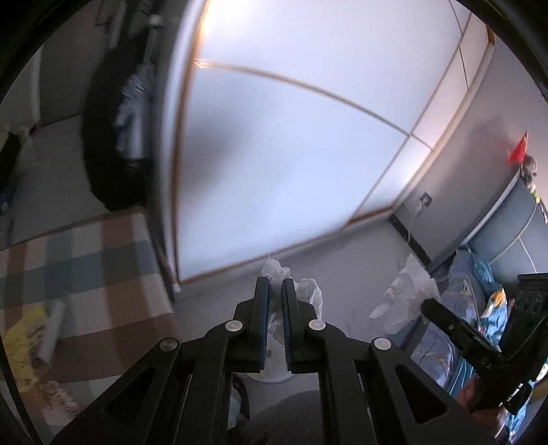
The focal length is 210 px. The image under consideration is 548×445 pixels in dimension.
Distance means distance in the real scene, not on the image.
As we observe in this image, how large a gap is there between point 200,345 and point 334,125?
448 millimetres

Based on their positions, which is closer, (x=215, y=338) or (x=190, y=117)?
(x=215, y=338)

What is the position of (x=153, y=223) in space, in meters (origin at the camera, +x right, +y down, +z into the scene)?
(-0.253, -0.021, 0.397)

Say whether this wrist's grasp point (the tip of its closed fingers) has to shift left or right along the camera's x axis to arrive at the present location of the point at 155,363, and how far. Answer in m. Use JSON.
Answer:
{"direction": "left", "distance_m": 0.038}

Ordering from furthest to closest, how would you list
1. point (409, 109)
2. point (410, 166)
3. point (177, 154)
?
point (410, 166) > point (409, 109) > point (177, 154)

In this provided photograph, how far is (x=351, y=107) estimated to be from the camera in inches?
14.47

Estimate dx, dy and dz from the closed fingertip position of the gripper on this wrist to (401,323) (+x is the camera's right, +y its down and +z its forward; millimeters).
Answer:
(116, 47, 23)

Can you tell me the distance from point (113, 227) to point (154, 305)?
157 millimetres

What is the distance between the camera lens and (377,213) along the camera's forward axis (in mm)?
1212

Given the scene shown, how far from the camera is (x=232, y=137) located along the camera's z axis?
297 mm

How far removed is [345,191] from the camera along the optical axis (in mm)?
679

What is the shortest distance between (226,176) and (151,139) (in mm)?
168

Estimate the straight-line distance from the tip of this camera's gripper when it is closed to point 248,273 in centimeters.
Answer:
66.1

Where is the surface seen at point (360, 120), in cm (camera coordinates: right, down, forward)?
(20.3, -26.6, 41.4)

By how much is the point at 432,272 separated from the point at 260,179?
133.4 cm

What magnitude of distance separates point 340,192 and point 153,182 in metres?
0.548

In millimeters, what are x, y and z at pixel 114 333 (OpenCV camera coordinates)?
(-203, 128, 191)

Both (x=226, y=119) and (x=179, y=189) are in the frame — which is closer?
(x=226, y=119)

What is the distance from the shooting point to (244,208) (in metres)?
0.465

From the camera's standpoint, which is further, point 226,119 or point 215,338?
point 226,119

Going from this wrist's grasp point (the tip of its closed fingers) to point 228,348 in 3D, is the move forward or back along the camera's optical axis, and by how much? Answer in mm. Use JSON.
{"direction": "back", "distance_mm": 66}

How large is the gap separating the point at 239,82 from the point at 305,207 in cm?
43.1

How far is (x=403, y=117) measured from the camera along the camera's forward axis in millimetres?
497

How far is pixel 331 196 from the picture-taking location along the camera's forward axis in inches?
25.42

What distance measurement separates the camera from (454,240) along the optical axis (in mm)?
1057

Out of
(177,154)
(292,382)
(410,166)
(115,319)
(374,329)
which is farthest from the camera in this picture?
(410,166)

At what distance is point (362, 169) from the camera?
0.617m
